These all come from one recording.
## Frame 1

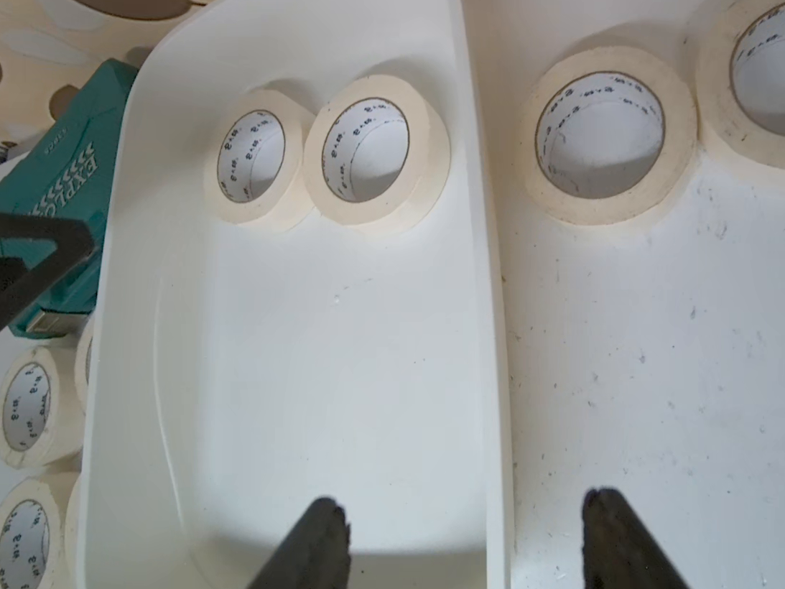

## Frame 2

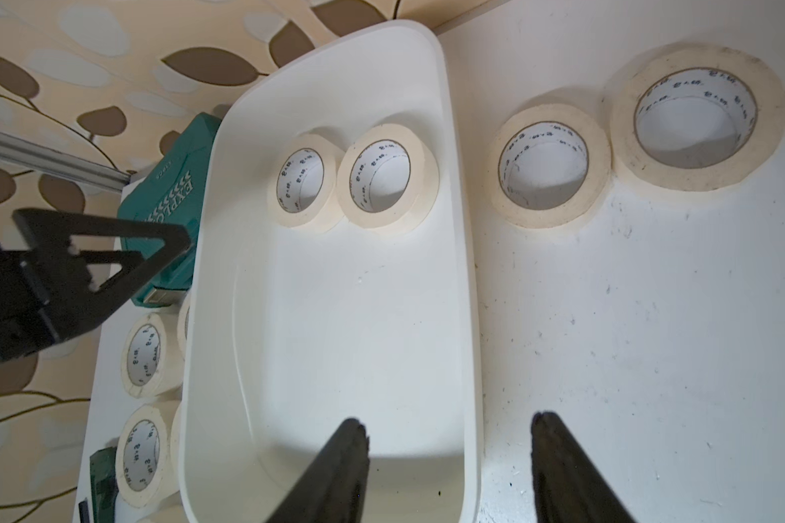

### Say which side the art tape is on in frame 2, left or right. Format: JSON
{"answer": "right"}

